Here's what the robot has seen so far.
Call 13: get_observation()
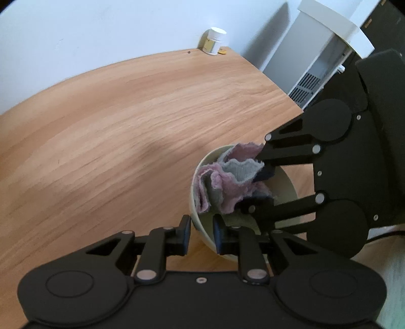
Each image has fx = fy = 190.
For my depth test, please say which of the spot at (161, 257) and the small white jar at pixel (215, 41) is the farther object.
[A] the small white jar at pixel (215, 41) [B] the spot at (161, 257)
[A] the small white jar at pixel (215, 41)
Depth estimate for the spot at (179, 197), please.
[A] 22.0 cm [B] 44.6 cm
[A] 22.0 cm
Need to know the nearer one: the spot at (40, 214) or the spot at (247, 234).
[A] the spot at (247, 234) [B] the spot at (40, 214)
[A] the spot at (247, 234)
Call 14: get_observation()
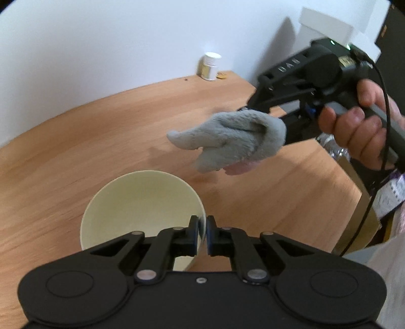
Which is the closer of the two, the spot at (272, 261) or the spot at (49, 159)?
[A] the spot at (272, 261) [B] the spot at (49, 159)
[A] the spot at (272, 261)
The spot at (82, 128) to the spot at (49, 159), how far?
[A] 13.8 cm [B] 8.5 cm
[B] 8.5 cm
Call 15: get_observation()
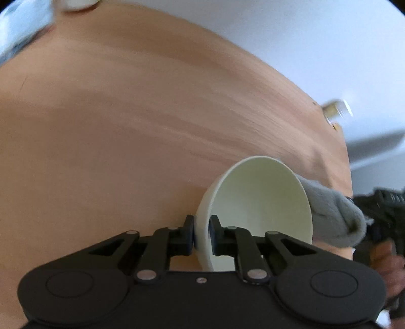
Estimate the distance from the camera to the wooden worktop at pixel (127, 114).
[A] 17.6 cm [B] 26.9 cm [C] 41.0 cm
[A] 17.6 cm
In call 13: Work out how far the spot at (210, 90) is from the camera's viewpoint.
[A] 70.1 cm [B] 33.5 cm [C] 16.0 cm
[B] 33.5 cm
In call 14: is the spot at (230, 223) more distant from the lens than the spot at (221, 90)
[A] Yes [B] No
[B] No
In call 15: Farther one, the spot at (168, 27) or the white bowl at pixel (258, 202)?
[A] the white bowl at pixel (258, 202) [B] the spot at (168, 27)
[B] the spot at (168, 27)
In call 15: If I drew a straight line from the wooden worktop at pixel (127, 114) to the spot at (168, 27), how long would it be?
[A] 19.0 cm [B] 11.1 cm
[A] 19.0 cm
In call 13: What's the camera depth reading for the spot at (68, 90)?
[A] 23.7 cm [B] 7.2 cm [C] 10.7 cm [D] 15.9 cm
[A] 23.7 cm
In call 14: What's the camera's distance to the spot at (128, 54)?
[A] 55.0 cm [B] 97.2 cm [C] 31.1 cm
[C] 31.1 cm
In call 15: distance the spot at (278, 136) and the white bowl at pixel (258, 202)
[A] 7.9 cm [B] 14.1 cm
[B] 14.1 cm
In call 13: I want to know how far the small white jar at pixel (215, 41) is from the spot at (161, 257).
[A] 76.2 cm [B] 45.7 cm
[B] 45.7 cm
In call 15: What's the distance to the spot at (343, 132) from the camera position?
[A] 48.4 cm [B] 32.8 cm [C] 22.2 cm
[A] 48.4 cm
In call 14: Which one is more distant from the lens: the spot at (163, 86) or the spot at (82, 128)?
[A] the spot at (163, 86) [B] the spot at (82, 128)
[A] the spot at (163, 86)
